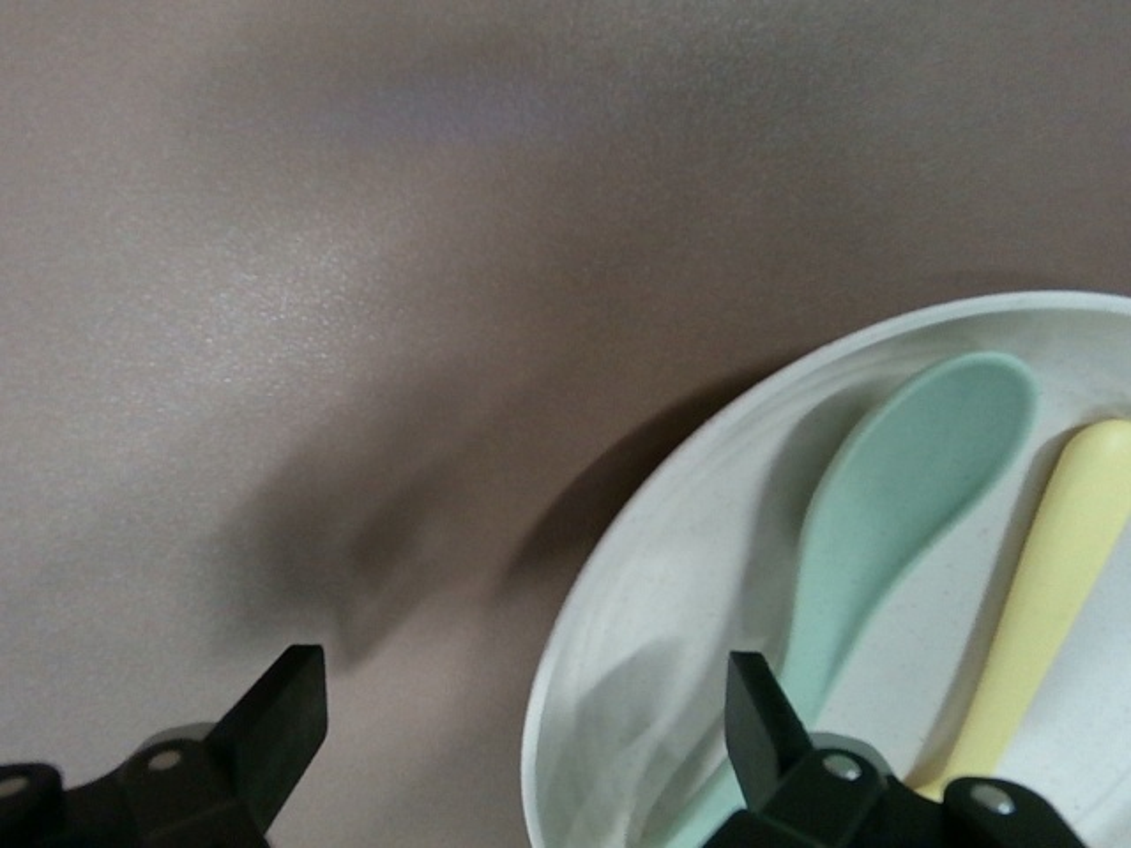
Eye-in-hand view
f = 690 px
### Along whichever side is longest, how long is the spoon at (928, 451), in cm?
It's about 7.3 cm long.

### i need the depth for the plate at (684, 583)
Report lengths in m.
Roughly 0.160 m from the viewpoint.

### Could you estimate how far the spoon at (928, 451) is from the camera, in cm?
Looks like 14.1 cm.

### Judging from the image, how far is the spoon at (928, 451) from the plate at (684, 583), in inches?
I'd say 2.4 in.

